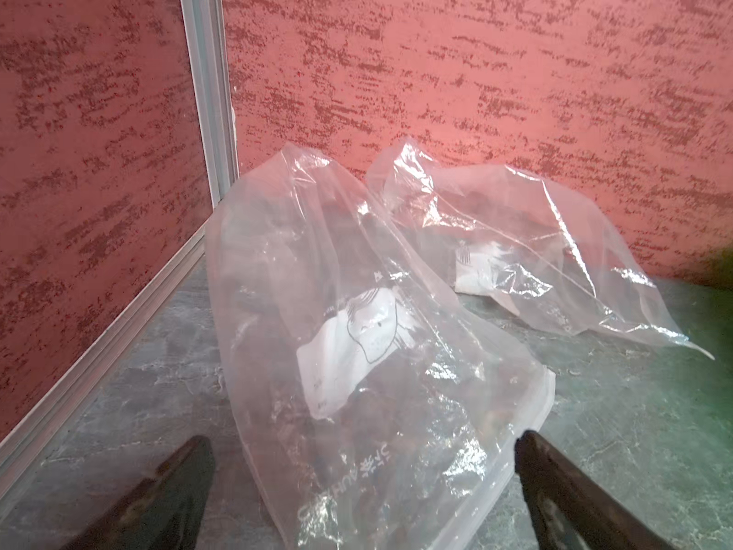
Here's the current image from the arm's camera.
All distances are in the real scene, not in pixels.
* **Distance (point (208, 321), point (689, 472)):** 43.7 cm
* **depth reading for point (208, 321):** 28.7 cm
* **point (607, 137) distance from viewpoint:** 38.3 cm
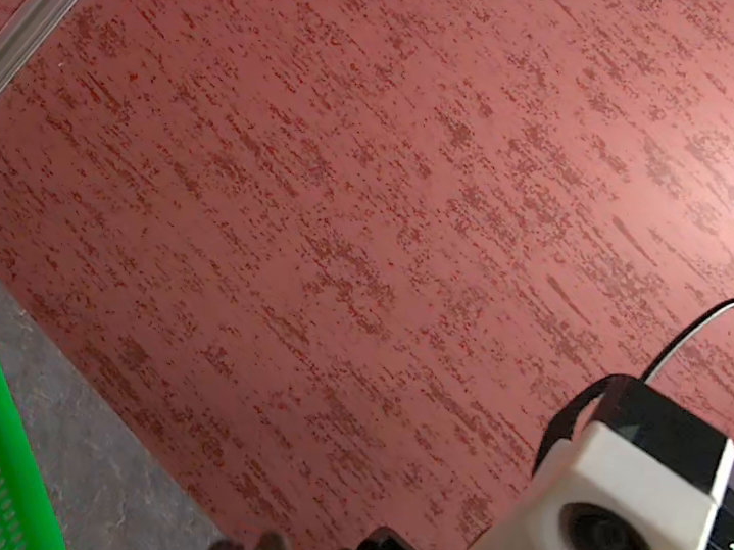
* **Distance (point (16, 76), point (209, 412)):** 43.9 cm
* **depth reading for point (553, 234):** 78.0 cm
* **point (610, 495) distance from viewpoint:** 18.0 cm
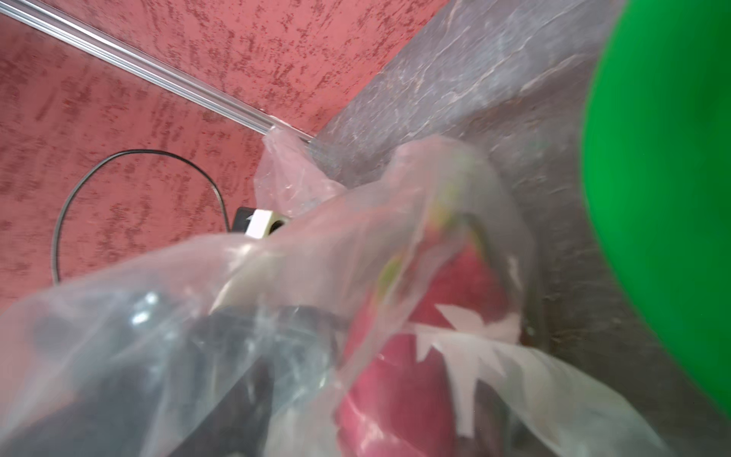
* **Distance (point (318, 104), point (580, 211)):** 51.1 cm
* **depth reading for point (337, 168):** 44.2 cm
* **point (580, 211) distance from viewpoint:** 13.9 cm
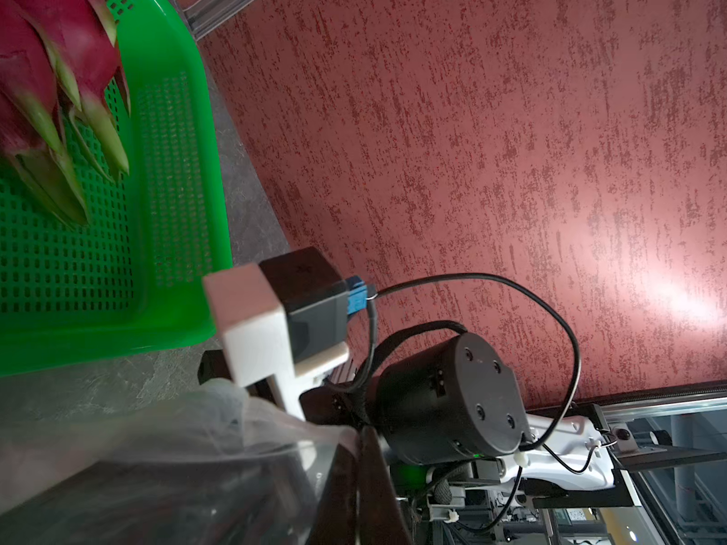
* **Distance (point (626, 28), point (418, 47)):** 32.1 cm
* **depth reading for point (80, 123):** 30.2 cm
* **point (418, 47) distance from viewpoint:** 54.1 cm
